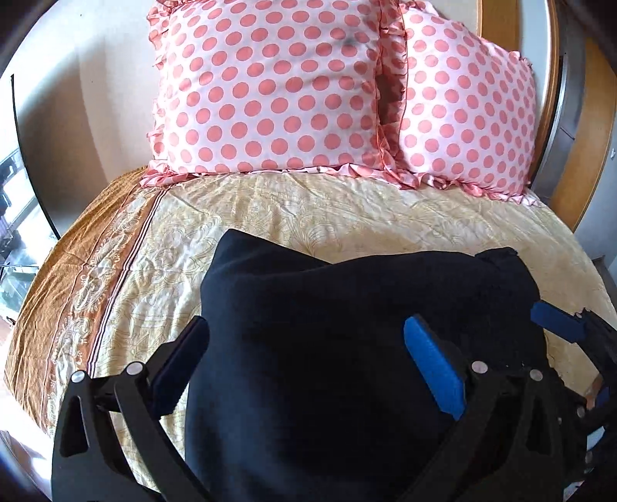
Question: I need the actual distance from pixel (143, 299) to pixel (268, 209), not the on-screen one.
A) 9.2 centimetres
B) 4.2 centimetres
C) 20.0 centimetres
Answer: C

Question: Depth estimate for pixel (410, 77), please.
A) 131.7 centimetres
B) 66.5 centimetres
C) 16.9 centimetres
D) 33.6 centimetres
Answer: D

Question: Estimate the camera's range to pixel (265, 73).
A) 30.3 centimetres
B) 19.3 centimetres
Answer: A

Question: Say which is more distant from the camera: pixel (136, 133) or pixel (268, 209).
A) pixel (136, 133)
B) pixel (268, 209)
Answer: A

Question: Which is closer: pixel (307, 197), pixel (143, 299)?
A) pixel (307, 197)
B) pixel (143, 299)
Answer: B

Question: Give me the range from the camera to pixel (230, 178).
A) 61.8 centimetres
B) 38.8 centimetres
C) 15.3 centimetres
D) 24.4 centimetres
Answer: B

Question: How long would a straight line from pixel (307, 197) to pixel (230, 178) be?
A) 15.1 centimetres
B) 7.3 centimetres
C) 64.0 centimetres
D) 31.1 centimetres
Answer: A

Question: In three-dimensional space, how far apart are pixel (410, 77) and pixel (265, 73)?
A) 59.7 centimetres
B) 27.5 centimetres
Answer: B

